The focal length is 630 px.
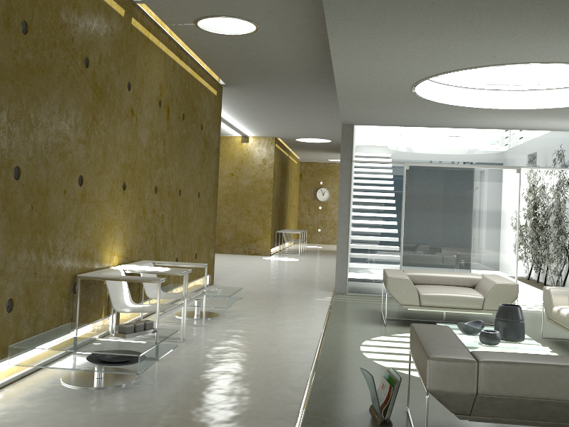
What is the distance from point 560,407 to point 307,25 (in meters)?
4.89

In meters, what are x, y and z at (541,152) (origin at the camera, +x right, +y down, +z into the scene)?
(3.98, -0.95, 9.70)

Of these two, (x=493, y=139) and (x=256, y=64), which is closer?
(x=256, y=64)

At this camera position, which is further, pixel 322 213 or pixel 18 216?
pixel 322 213

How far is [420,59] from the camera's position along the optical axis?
5688mm

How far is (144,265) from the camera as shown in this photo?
644cm

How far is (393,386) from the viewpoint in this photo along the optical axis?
3.86m

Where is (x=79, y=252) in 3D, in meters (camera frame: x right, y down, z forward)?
(-1.73, 0.33, 5.34)

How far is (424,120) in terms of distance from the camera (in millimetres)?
9250

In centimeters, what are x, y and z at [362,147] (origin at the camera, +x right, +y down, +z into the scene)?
(125, -106, 1001)

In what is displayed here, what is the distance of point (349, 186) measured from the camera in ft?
32.9

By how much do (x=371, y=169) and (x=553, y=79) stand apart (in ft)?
10.7

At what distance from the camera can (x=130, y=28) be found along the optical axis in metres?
6.22

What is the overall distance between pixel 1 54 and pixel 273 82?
20.5 feet

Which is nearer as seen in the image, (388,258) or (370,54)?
(370,54)

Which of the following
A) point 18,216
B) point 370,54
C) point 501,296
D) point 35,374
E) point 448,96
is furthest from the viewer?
point 448,96

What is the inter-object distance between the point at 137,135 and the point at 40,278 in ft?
7.54

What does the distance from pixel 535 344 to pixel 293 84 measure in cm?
592

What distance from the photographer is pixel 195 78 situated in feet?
28.7

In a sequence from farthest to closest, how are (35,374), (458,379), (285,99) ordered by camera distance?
(285,99) → (35,374) → (458,379)

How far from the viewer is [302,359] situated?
5464 mm

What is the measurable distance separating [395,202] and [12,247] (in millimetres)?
6725

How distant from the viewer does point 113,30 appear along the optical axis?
5.82 m
